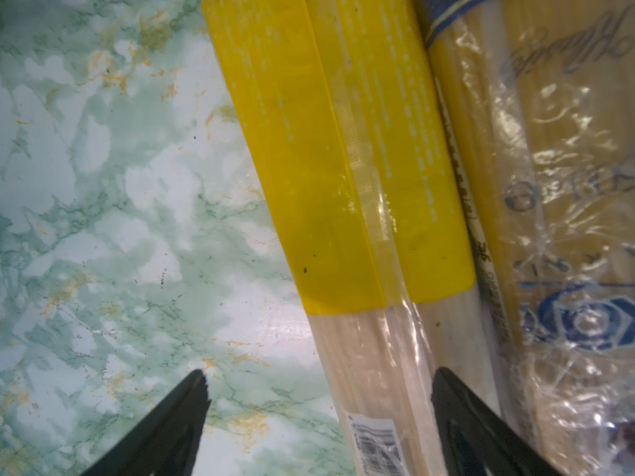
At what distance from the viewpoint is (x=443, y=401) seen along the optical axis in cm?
8.8

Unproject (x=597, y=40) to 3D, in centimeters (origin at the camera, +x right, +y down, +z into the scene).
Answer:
(7.6, -5.1, 7.1)

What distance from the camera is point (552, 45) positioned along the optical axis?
0.074 m

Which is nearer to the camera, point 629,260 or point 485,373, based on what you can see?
point 629,260

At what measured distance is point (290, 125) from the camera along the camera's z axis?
0.104m

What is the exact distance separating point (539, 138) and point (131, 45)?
202 millimetres

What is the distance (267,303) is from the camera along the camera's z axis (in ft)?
0.527

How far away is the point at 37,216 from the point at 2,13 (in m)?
0.126

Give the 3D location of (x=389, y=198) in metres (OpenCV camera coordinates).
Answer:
(0.026, -0.014, 0.096)

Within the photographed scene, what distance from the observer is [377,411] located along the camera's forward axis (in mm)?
116

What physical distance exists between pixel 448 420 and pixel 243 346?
0.126m

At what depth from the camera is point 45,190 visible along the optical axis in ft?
0.642

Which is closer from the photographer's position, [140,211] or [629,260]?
[629,260]

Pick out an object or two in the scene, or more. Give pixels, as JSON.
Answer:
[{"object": "yellow-topped clear bag", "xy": [328, 165]}]

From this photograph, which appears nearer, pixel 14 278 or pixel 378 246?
pixel 378 246

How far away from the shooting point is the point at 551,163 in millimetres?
81

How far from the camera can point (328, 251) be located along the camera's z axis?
0.108 m

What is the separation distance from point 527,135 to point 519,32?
28 mm
